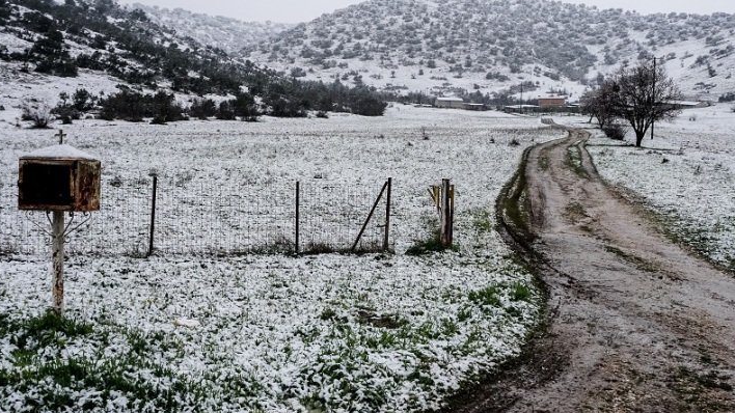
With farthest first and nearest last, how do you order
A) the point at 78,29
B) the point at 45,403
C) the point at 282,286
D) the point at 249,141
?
the point at 78,29, the point at 249,141, the point at 282,286, the point at 45,403

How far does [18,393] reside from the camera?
6.56 meters

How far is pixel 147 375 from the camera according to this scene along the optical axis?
23.3 feet

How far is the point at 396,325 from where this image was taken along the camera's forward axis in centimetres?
938

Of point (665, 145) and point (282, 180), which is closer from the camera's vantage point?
point (282, 180)

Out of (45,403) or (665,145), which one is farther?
(665,145)

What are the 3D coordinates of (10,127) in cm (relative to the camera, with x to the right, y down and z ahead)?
(-2221, -492, 3893)

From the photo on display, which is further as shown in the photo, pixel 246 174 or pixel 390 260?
pixel 246 174

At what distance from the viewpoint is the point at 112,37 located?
79.2m

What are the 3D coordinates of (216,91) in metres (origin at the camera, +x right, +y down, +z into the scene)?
(-16.66, -12.68, 68.23)

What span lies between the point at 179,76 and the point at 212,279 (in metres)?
62.7

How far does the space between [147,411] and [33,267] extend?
253 inches

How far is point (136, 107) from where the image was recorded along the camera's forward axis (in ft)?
167

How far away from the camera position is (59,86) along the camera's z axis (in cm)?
5234

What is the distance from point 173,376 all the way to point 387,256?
729 centimetres

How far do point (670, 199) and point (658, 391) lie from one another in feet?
57.7

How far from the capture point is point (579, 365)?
823 centimetres

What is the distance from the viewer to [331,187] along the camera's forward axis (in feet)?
76.5

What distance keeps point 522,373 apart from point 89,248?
980cm

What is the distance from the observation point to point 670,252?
1527 cm

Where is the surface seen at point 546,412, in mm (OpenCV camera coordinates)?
(2085, 2395, 6831)

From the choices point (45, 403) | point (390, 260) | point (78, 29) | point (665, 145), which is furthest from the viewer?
point (78, 29)

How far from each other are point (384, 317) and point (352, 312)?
0.53 metres
